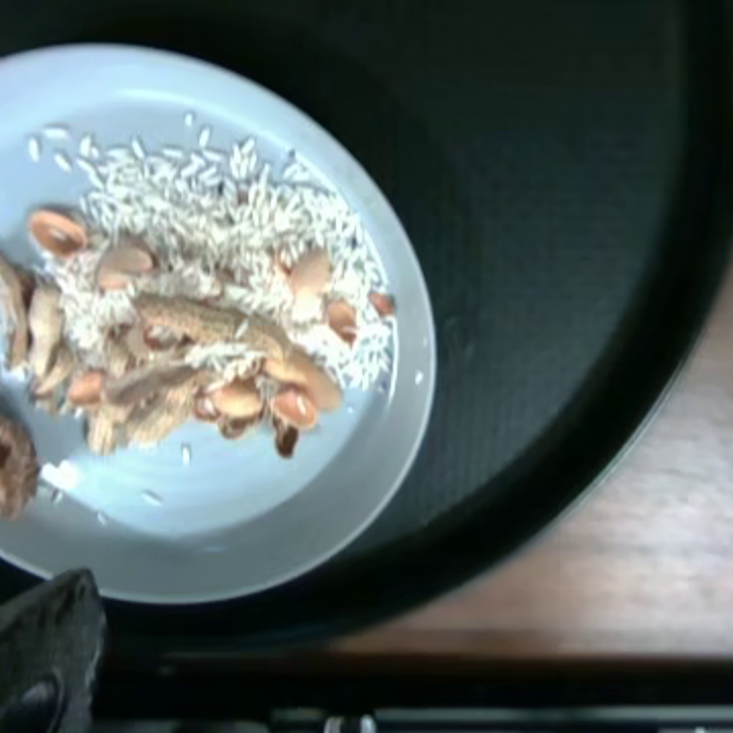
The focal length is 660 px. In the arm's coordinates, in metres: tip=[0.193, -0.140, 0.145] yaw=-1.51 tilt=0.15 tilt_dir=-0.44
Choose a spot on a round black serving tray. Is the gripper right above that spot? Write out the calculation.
Round black serving tray: pixel (542, 119)
Spot straight below the gripper: (398, 335)
Error right in the image ≈ 0.046 m
Error up in the image ≈ 0.072 m
Image right, in the arm's axes = (cos(yaw), sin(yaw)) = (cos(-1.51), sin(-1.51)) = (0.061, -0.998)
Image up, in the arm's axes = (-sin(yaw), cos(yaw)) = (0.998, 0.061)
Move = error right * image right + error up * image up = 0.046 * (0.061, -0.998) + 0.072 * (0.998, 0.061) = (0.075, -0.042) m
New position = tip + move = (0.193, -0.140) + (0.075, -0.042) = (0.268, -0.182) m
Length of the move = sqrt(0.075^2 + (-0.042)^2) = 0.086 m
Lined up (within 0.02 m)? 0.086 >= 0.02, so no
